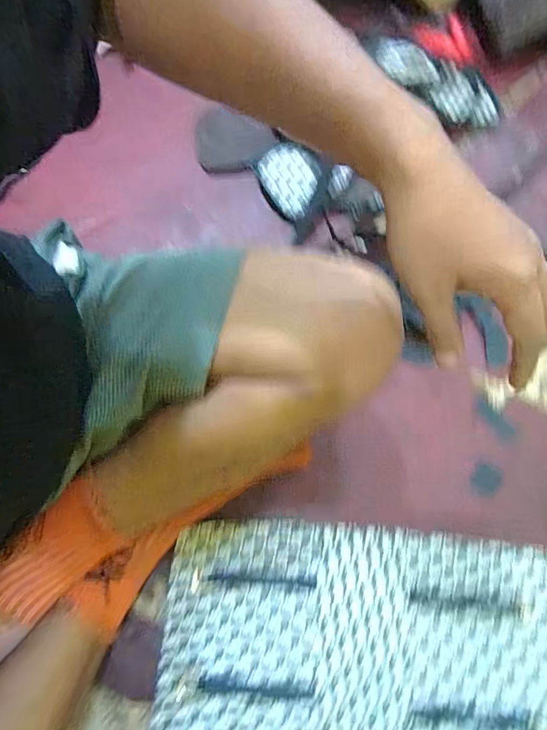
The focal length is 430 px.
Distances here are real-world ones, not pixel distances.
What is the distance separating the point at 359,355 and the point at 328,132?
166 millimetres

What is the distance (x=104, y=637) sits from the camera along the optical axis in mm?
434

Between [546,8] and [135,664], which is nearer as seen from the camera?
[135,664]

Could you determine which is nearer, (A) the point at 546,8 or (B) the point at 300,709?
(B) the point at 300,709

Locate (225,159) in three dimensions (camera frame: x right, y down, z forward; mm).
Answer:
(-75, -322, 673)

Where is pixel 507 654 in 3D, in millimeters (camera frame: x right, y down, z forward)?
(255, 315, 466)

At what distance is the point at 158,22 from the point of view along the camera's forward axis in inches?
9.79

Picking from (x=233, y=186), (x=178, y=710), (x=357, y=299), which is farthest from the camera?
(x=233, y=186)

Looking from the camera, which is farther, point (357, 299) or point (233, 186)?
point (233, 186)

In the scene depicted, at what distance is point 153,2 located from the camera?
0.242 meters

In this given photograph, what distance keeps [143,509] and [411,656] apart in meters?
0.328

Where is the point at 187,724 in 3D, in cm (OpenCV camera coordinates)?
(-8.7, 36.6, 43.7)

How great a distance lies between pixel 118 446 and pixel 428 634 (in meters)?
0.387

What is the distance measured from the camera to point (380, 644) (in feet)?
1.521

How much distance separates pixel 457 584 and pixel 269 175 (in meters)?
0.598

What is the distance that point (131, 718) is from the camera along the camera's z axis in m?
0.449

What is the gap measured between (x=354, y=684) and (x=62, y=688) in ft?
0.954

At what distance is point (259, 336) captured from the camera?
34.9cm

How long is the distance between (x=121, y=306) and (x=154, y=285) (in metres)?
0.035

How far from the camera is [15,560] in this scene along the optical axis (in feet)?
1.271

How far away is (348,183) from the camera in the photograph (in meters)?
0.628

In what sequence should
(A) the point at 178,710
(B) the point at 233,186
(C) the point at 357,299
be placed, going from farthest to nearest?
(B) the point at 233,186 > (A) the point at 178,710 > (C) the point at 357,299

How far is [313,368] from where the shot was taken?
35.0 centimetres
